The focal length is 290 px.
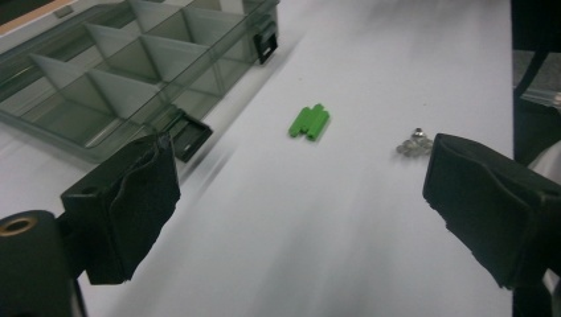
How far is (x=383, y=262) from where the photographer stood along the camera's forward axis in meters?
0.13

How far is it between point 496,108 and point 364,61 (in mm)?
100

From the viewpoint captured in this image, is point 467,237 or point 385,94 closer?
point 467,237

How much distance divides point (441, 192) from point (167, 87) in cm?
14.5

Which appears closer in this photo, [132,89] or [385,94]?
[132,89]

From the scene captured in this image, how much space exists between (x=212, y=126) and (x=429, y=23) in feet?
0.73

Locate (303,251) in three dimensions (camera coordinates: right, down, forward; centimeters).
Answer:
(1.1, 4.5, 13.9)

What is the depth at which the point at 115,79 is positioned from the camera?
0.17 meters

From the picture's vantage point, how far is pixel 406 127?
18.5 cm

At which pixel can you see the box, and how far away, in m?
(99, 85), 0.189 m

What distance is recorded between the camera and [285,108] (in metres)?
0.21

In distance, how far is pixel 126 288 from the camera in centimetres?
13.5

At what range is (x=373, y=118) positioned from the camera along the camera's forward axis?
0.19 m

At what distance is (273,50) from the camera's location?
0.25m

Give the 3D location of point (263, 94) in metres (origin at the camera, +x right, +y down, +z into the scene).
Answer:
(-0.012, -0.049, 0.219)

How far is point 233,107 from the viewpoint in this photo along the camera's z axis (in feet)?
0.69

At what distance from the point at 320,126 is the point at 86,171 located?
154mm

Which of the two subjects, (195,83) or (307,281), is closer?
(307,281)
